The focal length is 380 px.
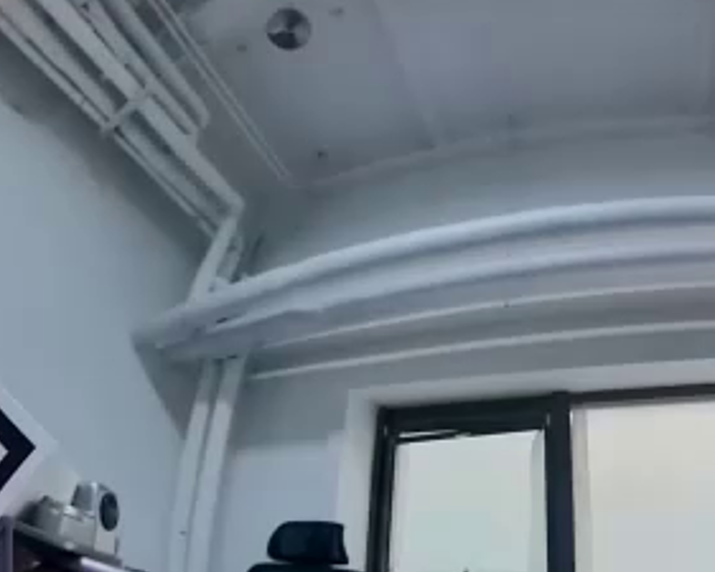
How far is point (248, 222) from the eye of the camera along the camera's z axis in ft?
9.231

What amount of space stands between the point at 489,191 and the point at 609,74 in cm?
89.2

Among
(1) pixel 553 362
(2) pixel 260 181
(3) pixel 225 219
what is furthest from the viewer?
(2) pixel 260 181

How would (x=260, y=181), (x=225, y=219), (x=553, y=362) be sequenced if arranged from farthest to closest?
(x=260, y=181)
(x=225, y=219)
(x=553, y=362)

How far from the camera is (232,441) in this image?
205.9 centimetres

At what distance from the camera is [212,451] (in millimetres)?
1805

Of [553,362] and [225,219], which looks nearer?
[553,362]

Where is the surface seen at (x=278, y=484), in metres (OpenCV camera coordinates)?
(-0.423, 0.891, 1.721)

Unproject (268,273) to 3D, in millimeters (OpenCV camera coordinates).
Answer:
(-350, -55, 1644)

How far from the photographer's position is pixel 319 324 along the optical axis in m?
1.711

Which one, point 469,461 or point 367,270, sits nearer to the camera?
point 367,270

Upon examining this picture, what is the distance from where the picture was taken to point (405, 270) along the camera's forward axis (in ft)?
4.535

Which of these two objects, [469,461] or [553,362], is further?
[469,461]

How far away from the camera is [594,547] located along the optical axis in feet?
3.506

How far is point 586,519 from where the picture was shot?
115.1 cm

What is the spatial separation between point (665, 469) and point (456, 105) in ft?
7.059

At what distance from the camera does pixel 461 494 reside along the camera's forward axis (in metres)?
1.492

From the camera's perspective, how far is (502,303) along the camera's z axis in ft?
4.493

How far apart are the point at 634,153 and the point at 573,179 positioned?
35.9cm

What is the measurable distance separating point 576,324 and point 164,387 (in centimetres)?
217.5

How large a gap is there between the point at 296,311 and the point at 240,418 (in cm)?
80.3

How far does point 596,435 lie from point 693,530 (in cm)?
59.4

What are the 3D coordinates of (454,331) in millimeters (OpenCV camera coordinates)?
(409, 187, 1650)
